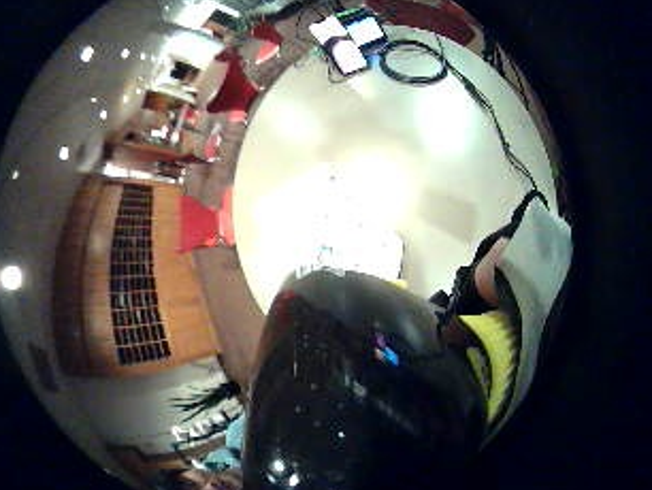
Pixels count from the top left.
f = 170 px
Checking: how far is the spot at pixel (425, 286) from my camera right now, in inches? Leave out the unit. 10.1
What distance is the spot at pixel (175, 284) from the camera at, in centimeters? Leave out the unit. 196.1
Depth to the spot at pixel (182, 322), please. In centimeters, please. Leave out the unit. 180.1
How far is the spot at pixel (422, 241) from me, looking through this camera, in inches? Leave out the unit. 10.1
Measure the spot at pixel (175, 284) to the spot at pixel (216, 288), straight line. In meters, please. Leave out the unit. 0.869
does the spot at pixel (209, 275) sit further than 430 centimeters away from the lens nope
